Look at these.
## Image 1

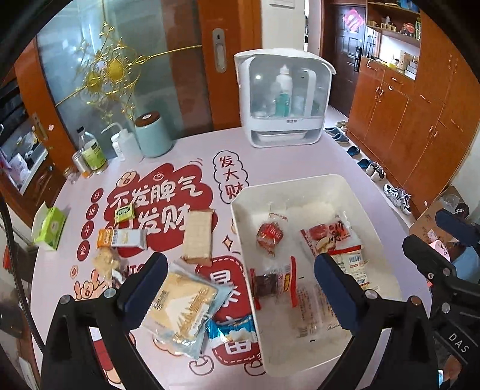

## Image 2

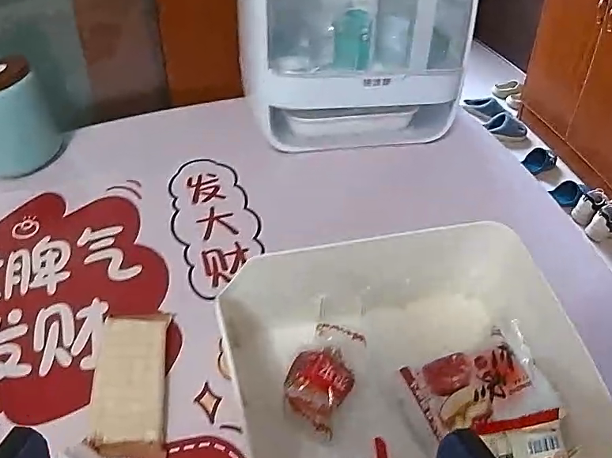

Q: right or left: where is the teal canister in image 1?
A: Left
